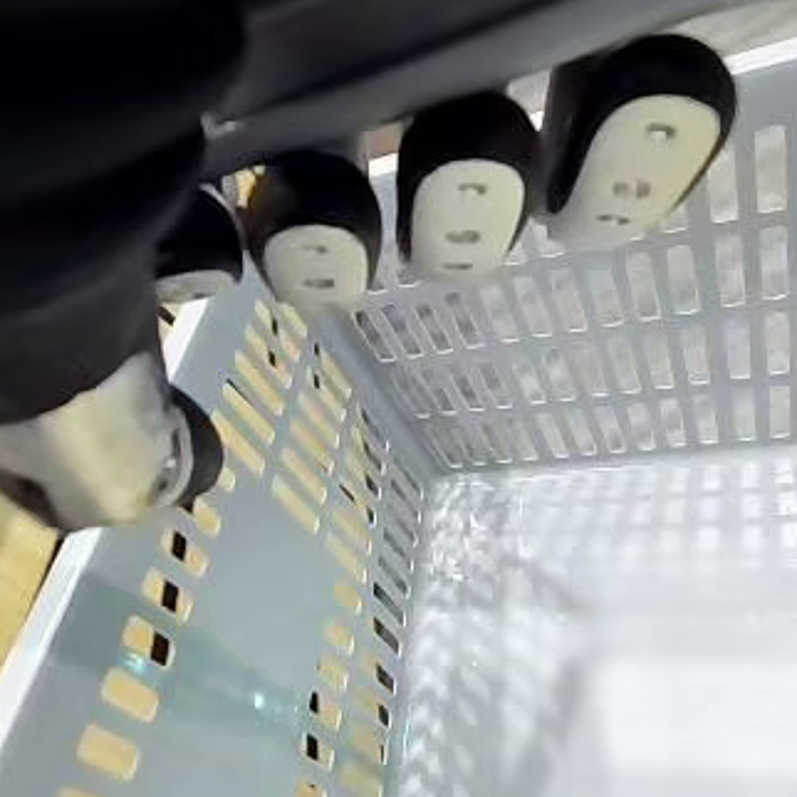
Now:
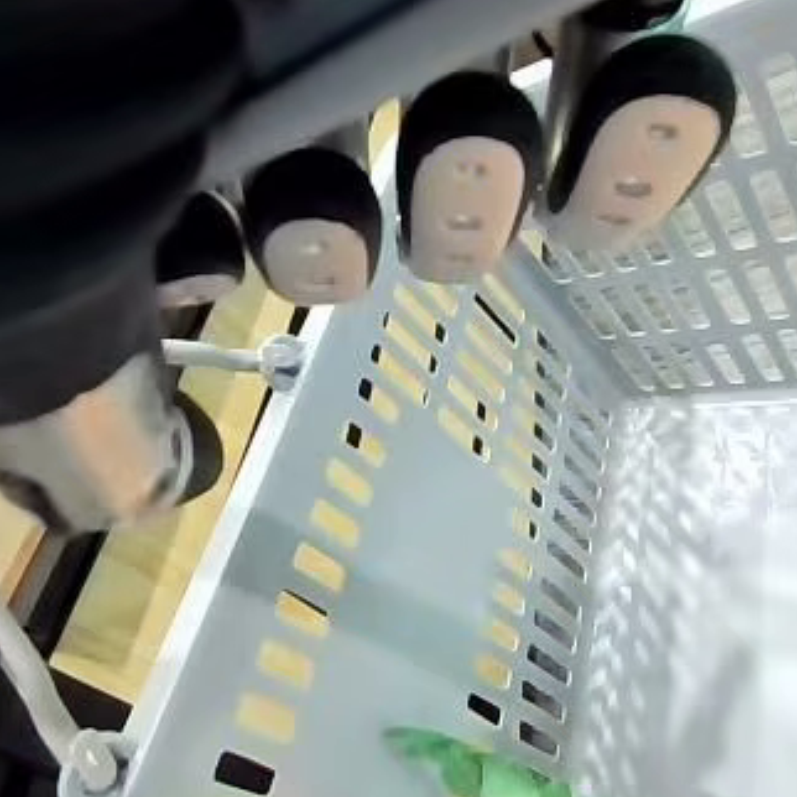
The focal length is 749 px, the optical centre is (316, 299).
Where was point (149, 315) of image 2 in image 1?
on the gripper
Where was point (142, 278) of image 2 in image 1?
on the gripper
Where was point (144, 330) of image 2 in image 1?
on the gripper
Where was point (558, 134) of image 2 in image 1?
on the gripper
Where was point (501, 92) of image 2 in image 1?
on the gripper
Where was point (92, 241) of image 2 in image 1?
on the gripper
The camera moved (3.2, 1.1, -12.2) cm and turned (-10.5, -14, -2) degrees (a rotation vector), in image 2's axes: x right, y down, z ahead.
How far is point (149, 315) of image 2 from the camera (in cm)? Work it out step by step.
Same point in image 1: it moves with the camera, so can't triangulate
Depth ≈ 7.6 cm
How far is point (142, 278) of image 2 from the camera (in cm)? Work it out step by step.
Same point in image 1: it moves with the camera, so can't triangulate
Depth ≈ 7.2 cm
